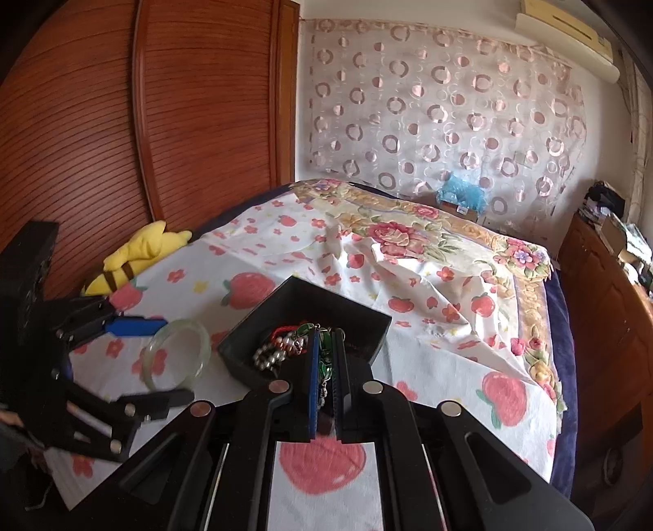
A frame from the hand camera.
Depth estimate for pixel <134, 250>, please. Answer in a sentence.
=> It's about 51.4 centimetres away.
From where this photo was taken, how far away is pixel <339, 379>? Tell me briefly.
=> Approximately 8.6 centimetres.
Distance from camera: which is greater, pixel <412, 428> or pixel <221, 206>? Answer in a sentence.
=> I'd go with pixel <221, 206>.
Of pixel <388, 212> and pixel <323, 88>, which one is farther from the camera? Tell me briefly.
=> Pixel <323, 88>, by depth.
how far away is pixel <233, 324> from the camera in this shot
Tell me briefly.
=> Roughly 30.7 centimetres.
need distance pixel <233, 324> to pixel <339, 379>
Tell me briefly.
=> Roughly 25.5 centimetres in a straight line.
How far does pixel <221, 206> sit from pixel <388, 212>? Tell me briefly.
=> Close to 80.7 centimetres.
